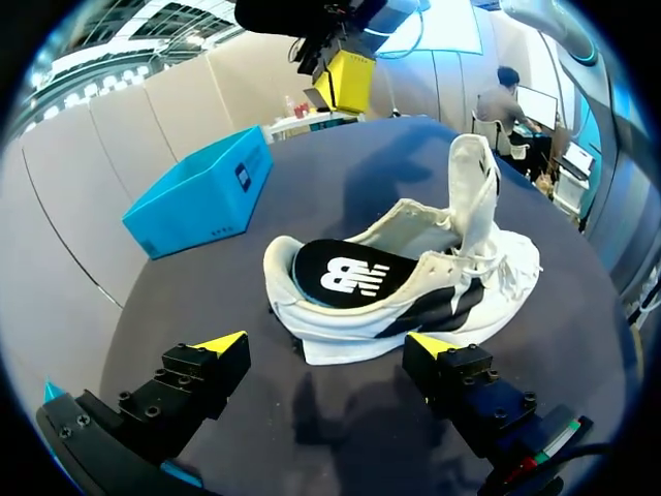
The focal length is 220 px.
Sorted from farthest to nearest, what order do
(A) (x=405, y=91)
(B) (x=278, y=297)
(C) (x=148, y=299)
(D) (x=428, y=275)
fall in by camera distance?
(A) (x=405, y=91)
(C) (x=148, y=299)
(B) (x=278, y=297)
(D) (x=428, y=275)

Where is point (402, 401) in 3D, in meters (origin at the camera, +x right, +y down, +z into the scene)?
(0.066, 0.132, 0.154)

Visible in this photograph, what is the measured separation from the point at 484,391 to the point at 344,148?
65.7 cm

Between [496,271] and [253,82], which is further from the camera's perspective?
[253,82]

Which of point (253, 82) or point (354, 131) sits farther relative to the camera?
point (253, 82)

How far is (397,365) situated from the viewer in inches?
7.09

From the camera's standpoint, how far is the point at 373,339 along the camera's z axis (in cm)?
16.5

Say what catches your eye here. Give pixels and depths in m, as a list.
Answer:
- insole (345,274): 0.164 m
- shoe (413,280): 0.126 m
- tabletop (362,172): 0.460 m

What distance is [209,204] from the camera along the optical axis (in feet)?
1.112

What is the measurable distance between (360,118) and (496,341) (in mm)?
1736

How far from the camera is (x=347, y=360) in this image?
0.614 ft

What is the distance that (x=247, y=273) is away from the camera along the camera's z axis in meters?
0.313

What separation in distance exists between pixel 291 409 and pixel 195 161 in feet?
2.510

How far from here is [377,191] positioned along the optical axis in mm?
390

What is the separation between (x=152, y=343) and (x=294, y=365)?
260mm

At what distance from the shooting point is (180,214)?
346 millimetres

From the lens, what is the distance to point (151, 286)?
0.351 metres

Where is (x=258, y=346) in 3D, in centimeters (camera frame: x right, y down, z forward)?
(-7.9, 10.6, 22.4)
